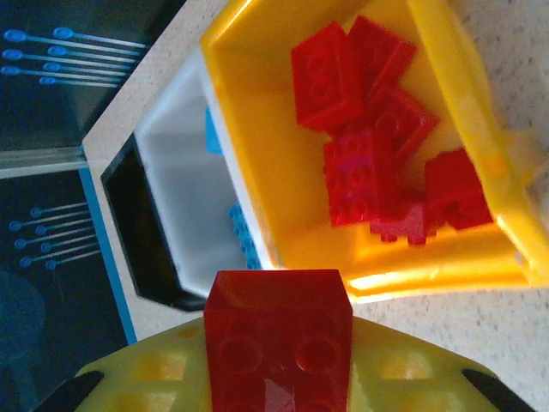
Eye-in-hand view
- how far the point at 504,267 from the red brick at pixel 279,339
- Approx. 12.2 cm.
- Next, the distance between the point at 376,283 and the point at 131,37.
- Approx. 37.6 cm.
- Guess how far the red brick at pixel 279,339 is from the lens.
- Approx. 7.0 cm.
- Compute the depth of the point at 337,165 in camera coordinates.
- Approx. 17.9 cm.
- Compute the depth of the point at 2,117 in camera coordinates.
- Approx. 49.5 cm.
